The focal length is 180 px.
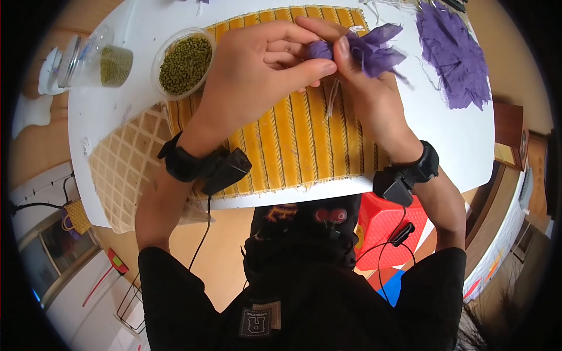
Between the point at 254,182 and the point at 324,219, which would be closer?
the point at 254,182

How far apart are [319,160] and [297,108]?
72mm

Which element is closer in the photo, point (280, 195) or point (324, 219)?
point (280, 195)

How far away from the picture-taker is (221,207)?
10.01 inches

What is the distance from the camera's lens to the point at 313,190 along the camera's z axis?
0.239m

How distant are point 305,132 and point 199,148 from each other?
0.425ft

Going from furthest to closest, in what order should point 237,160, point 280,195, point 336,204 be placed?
point 336,204 > point 280,195 > point 237,160

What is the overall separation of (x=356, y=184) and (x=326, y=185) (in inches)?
1.69

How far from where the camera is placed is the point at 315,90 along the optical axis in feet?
0.666

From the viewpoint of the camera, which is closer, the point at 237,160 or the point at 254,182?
the point at 237,160

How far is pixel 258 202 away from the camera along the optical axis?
0.247 m

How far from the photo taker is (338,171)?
9.00 inches

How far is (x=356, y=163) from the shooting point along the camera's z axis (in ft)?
0.738

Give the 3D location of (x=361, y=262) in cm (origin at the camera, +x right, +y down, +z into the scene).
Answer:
(30.0, 34.2, 58.2)

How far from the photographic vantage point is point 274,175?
0.762 ft

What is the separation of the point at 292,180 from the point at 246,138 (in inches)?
3.13

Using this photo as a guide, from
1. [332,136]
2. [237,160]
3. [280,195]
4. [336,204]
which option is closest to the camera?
[237,160]

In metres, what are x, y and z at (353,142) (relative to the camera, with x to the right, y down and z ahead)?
(0.090, -0.041, 0.218)

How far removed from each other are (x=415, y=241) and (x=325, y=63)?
776mm

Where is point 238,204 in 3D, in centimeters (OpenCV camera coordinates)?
(-6.5, 4.4, 25.0)

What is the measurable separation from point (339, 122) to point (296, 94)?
0.064 metres

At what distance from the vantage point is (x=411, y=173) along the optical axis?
0.553 feet

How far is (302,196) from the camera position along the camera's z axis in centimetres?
24.2
